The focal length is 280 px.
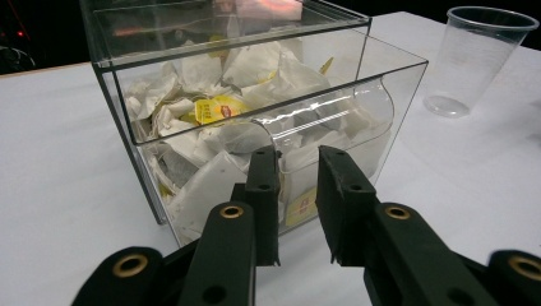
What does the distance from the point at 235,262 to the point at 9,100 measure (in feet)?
1.246

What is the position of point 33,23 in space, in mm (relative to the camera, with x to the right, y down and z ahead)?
(-1259, -691, 1463)

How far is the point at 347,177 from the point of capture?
0.266ft

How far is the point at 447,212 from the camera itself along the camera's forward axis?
7.90 inches

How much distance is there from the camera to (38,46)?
4.921ft

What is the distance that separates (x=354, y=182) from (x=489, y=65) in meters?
0.262

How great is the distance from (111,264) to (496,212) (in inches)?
9.73

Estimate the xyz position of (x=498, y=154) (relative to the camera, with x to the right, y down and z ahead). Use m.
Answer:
(0.207, 0.001, 0.250)

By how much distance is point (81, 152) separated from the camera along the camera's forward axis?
240 millimetres

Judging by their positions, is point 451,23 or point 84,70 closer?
point 451,23

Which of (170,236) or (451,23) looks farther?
(451,23)

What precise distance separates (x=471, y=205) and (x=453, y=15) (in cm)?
17.6

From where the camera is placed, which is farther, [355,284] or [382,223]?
[355,284]

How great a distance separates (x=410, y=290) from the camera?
0.051 meters

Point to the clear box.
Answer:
(255, 121)

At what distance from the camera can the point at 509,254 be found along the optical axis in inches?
2.32

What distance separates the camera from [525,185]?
0.222 m

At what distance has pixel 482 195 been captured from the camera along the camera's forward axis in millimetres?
213
